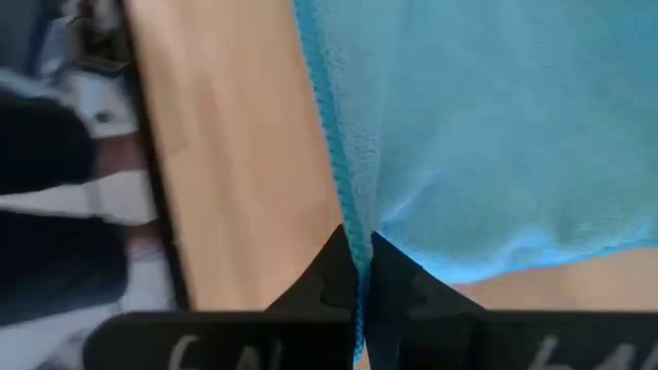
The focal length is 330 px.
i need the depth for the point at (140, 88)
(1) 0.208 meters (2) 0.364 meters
(2) 0.364 meters
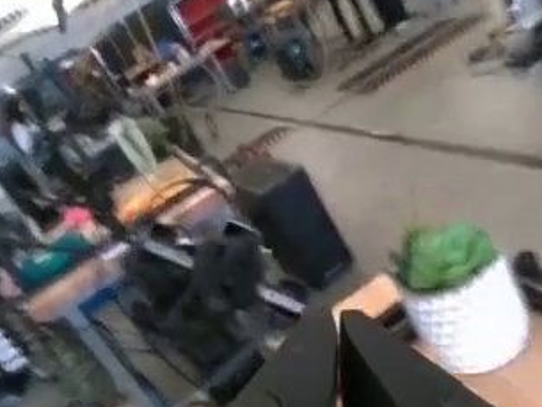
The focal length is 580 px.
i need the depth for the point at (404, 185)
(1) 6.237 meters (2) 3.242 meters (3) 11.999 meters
(2) 3.242 meters
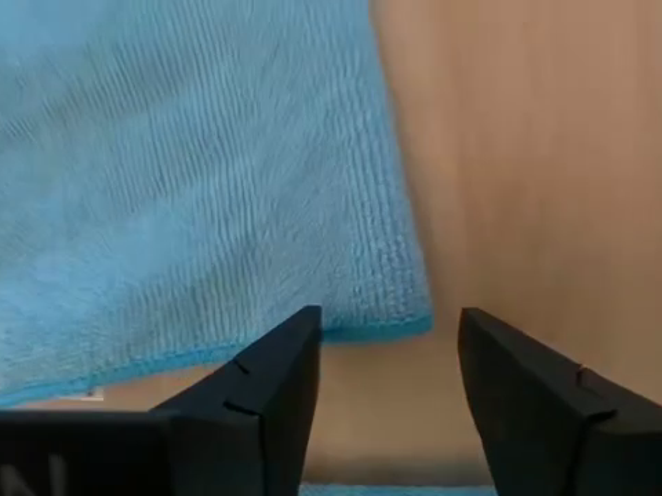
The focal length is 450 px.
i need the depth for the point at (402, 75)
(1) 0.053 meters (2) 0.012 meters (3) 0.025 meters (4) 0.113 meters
(4) 0.113 meters
